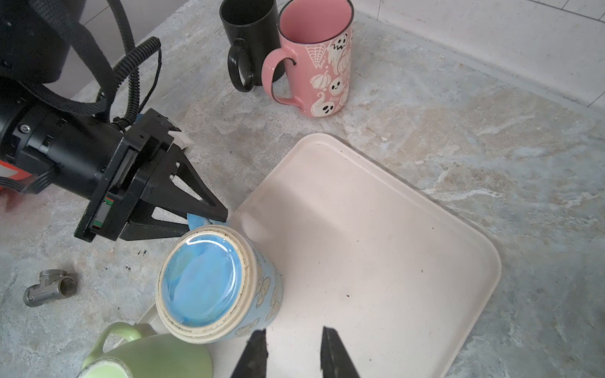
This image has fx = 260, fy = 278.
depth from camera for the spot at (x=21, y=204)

approx. 38.6 cm

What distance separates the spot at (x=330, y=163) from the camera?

approx. 35.1 cm

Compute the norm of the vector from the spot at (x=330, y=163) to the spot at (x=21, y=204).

approx. 48.3 cm

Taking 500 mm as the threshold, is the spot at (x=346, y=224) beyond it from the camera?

nope

